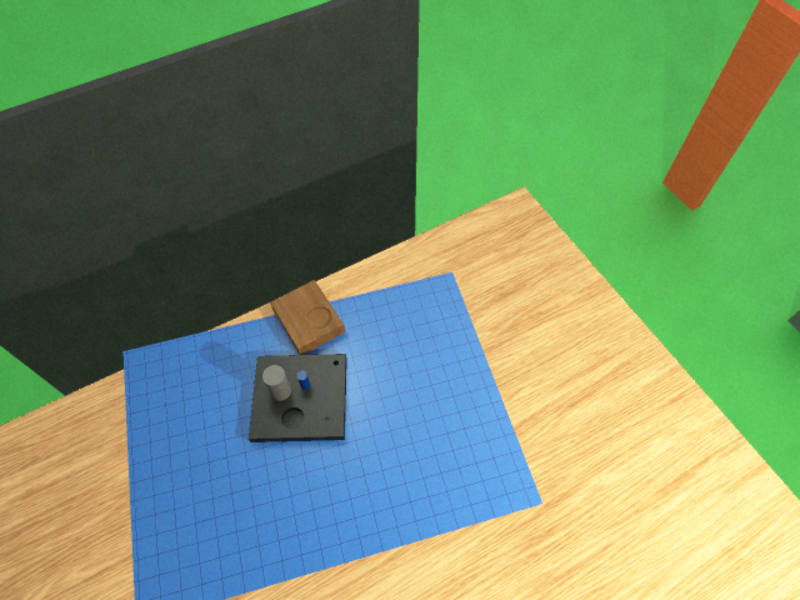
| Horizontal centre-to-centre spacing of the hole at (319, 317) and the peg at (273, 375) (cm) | 11.0 |
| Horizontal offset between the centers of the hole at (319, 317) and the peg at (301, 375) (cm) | 9.4 |
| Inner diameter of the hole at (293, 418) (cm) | 2.8 |
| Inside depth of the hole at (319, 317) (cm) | 0.4 |
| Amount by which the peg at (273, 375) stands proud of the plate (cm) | 4.9 |
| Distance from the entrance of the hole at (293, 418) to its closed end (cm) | 1.0 |
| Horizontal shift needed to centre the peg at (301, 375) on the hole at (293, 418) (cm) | 4.6 |
